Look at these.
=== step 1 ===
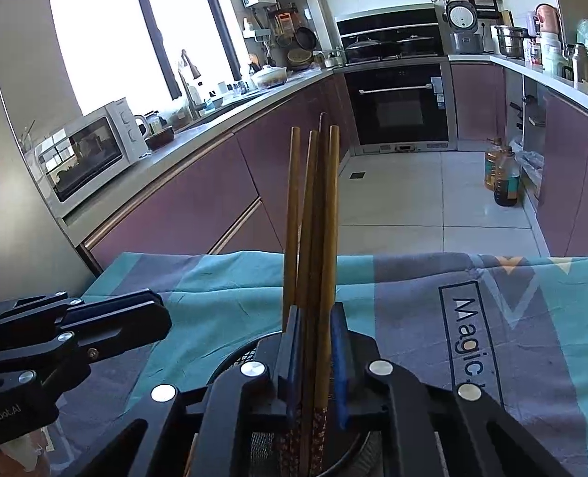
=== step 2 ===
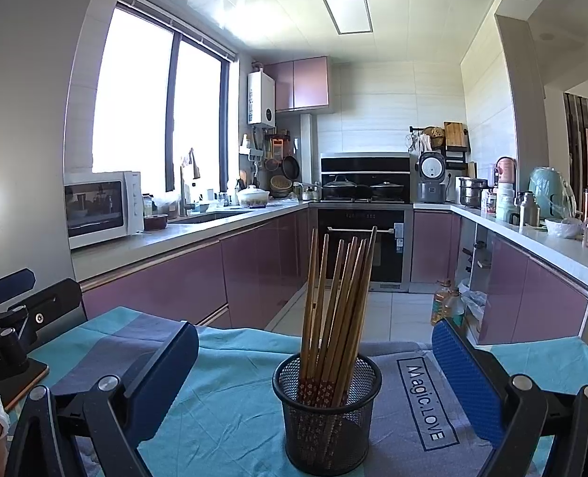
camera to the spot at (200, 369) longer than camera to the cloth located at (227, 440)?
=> yes
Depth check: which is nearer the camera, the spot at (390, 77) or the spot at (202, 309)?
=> spot at (202, 309)
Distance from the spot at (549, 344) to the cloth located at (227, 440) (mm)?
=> 488
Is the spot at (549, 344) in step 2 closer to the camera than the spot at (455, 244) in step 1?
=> yes
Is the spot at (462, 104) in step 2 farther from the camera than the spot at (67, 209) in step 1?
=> yes
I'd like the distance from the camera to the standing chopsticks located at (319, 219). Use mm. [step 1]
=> 143
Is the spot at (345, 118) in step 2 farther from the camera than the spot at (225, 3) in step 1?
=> yes
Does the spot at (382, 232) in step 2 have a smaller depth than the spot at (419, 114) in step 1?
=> no
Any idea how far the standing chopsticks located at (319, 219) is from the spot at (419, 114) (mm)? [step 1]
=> 2288
